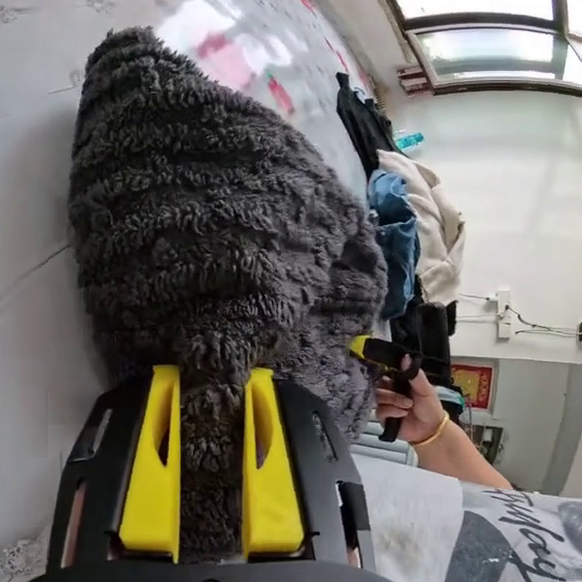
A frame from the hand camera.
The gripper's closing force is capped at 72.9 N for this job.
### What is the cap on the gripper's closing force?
72.9 N

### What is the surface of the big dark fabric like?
It has a shaggy, fluffy pile that falls in uneven ridges.

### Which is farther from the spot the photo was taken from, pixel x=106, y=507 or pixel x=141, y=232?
Pixel x=141, y=232 is deeper.

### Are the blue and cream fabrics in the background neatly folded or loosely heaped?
They are loosely heaped together.

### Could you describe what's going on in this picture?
A black and yellow gripper is around part of a dark, fluffy piece of fabric in a pale-walled room. A hand with a yellow band at the wrist holds another black and yellow tool against the same fabric. Other cloth items in blue, cream and black lie in a pile beyond it, with a window near the top corner.

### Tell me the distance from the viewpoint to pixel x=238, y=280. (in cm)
It's about 10.0 centimeters away.

